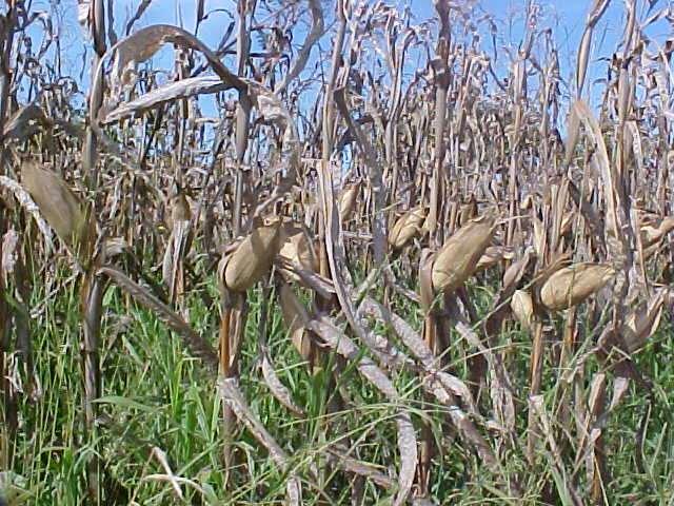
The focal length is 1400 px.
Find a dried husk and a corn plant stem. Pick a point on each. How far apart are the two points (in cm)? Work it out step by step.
Dried husk: pixel (60, 209), depth ≈ 299.1 cm
Corn plant stem: pixel (91, 368), depth ≈ 314.3 cm
Gap across the image ≈ 35.3 cm
Depth gap = 314.3 − 299.1 = 15.2 cm
Total distance = √(gap across the image² + depth gap²) = √(35.3² + 15.2²) = 38.4 cm
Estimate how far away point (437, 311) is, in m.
3.321
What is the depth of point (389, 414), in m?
3.202
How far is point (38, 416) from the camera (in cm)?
357.6
